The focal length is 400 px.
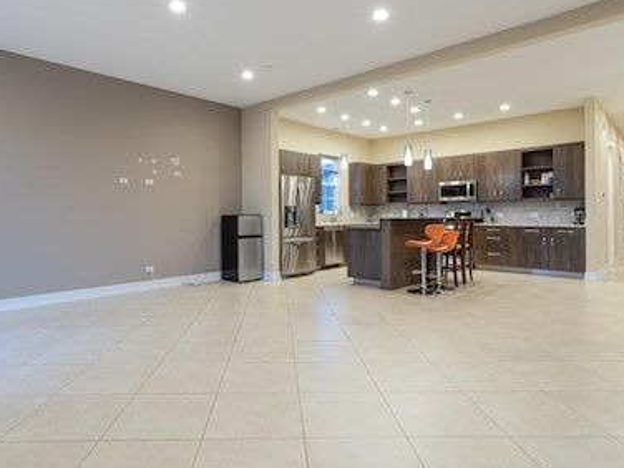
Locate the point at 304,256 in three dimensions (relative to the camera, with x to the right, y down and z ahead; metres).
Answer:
(-0.18, 0.41, 7.79)

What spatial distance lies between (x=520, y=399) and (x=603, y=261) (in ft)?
21.9

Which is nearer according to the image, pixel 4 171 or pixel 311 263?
pixel 4 171

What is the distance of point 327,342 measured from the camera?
12.1ft

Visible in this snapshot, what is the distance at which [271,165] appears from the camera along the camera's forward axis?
700cm

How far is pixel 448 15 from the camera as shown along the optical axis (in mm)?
4156

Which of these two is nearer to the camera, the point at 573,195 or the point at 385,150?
the point at 573,195

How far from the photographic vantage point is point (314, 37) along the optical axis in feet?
15.0

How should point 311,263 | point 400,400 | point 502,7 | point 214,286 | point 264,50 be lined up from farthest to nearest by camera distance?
point 311,263 → point 214,286 → point 264,50 → point 502,7 → point 400,400

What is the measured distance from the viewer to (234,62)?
17.1 ft

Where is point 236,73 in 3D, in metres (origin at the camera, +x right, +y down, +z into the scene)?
(-1.12, -2.34, 5.66)

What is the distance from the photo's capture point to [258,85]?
6.21 m

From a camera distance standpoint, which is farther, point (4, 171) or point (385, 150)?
point (385, 150)

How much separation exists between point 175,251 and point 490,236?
6.19 metres

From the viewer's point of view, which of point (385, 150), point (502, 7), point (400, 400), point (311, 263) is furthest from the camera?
point (385, 150)

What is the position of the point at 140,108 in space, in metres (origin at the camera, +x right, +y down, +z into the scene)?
(-2.69, -1.96, 5.99)

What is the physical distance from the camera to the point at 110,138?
18.5 ft

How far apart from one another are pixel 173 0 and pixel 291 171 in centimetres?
439

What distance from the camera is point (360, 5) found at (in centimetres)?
390

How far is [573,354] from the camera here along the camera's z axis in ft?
11.4

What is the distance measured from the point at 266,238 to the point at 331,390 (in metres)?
4.71

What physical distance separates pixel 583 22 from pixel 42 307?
6.84 meters

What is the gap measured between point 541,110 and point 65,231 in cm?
849
